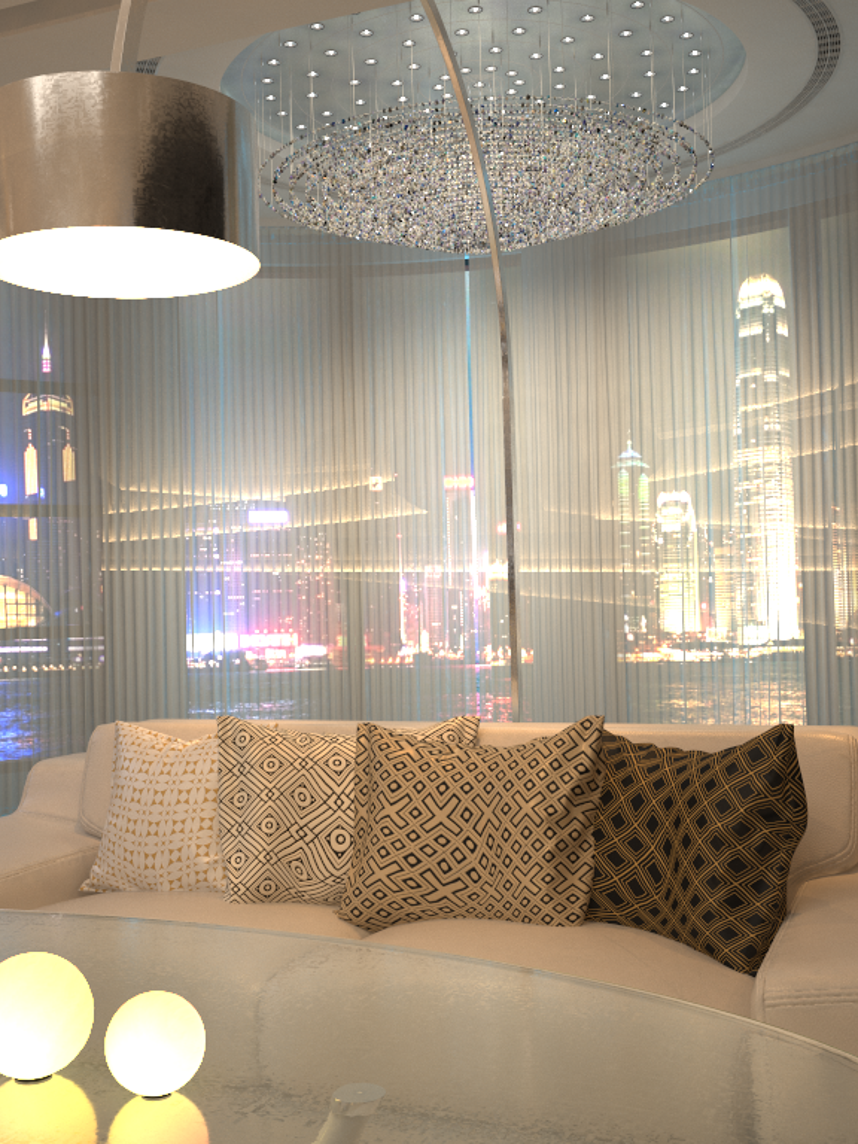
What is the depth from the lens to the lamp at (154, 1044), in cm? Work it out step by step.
Opposite edges: (154, 990), (154, 1097)
Real size across the view ≈ 9.8 cm
Apparent size = 1097 − 990 = 107 px
Focal length ≈ 1320 px
Depth = focal length × real size / apparent size = 1320 × 9.8 / 107 = 120.9 cm
